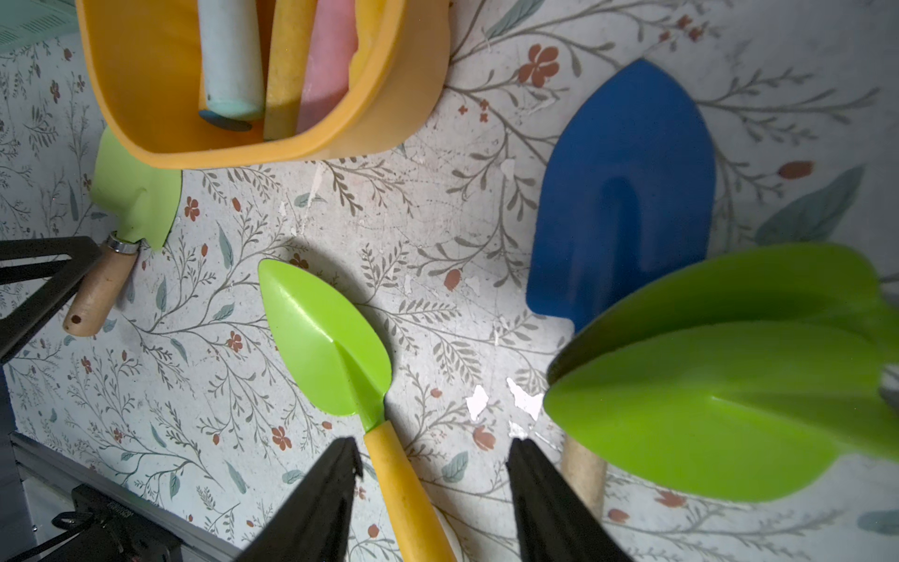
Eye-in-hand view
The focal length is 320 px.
nearest to tool tip (the bright-green pointed plastic shovel vs the pink handle): bright-green pointed plastic shovel
the dark-blue pointed shovel blade side relative to gripper (left/right): right
forward fingertip travel left to the dark-blue pointed shovel blade (millimetres): 63
the dark-blue pointed shovel blade up/down offset (gripper frame) (millimetres; positive means up): 59
